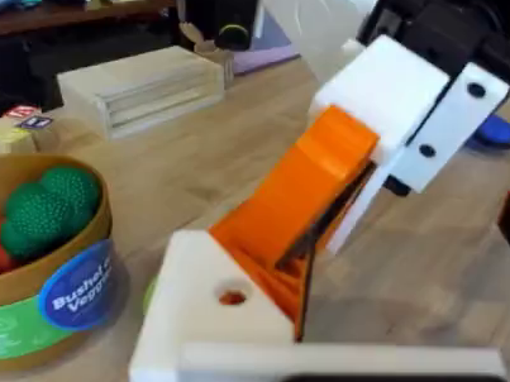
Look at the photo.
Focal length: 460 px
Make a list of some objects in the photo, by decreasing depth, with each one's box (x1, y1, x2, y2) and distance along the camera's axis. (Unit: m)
- light wooden box: [58, 47, 225, 139]; 0.564 m
- green toy broccoli: [0, 166, 101, 262]; 0.294 m

